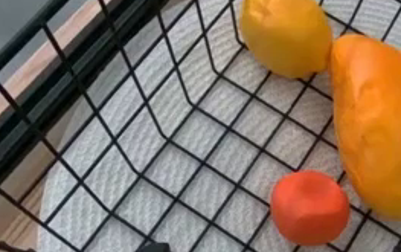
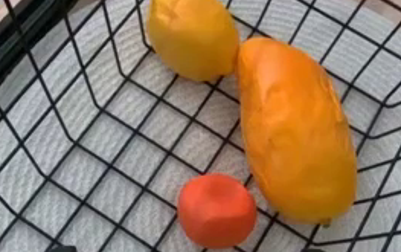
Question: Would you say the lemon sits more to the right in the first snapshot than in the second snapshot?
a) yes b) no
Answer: a

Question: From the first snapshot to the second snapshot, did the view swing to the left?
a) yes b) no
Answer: b

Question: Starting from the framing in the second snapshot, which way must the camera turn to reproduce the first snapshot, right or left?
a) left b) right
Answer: a

